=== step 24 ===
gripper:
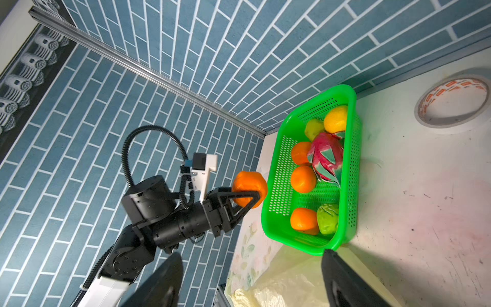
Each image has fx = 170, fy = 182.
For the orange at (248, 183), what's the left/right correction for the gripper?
The lateral offset of the orange at (248, 183) from the gripper fingertips is 0.001m right.
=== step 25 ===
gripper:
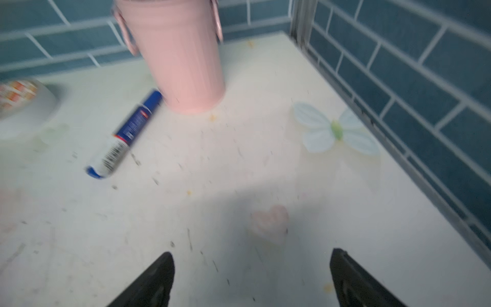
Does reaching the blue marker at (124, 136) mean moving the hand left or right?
In the photo, the blue marker at (124, 136) is found to the left of the gripper.
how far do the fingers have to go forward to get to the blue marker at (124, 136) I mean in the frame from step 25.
Depth-wise, along the approach, the blue marker at (124, 136) lies in front of the fingers by 0.132m.
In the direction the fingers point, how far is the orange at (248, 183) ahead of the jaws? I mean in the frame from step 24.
Only counting the approach direction, the orange at (248, 183) is forward of the fingertip plane by 0.214m.
